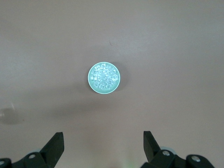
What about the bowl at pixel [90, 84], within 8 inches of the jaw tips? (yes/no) No.
